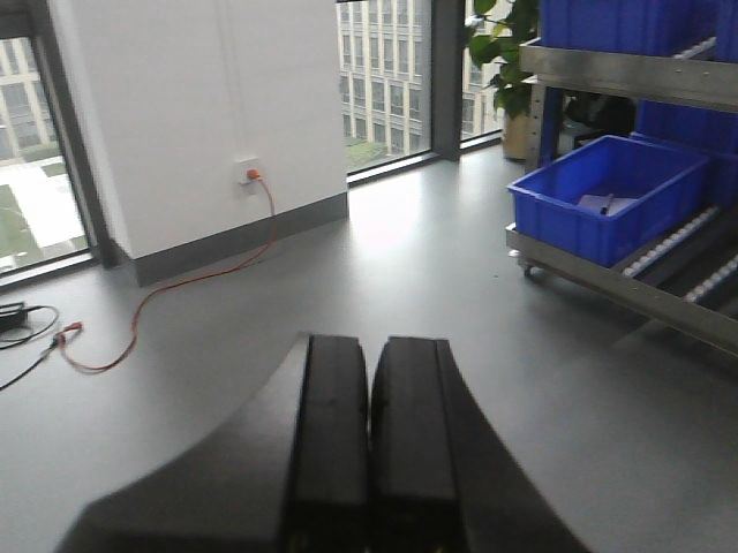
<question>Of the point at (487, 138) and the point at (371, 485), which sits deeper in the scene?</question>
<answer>The point at (487, 138)</answer>
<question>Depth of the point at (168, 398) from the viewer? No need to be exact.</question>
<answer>About 1.5 m</answer>
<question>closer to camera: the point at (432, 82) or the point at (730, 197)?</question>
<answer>The point at (730, 197)</answer>
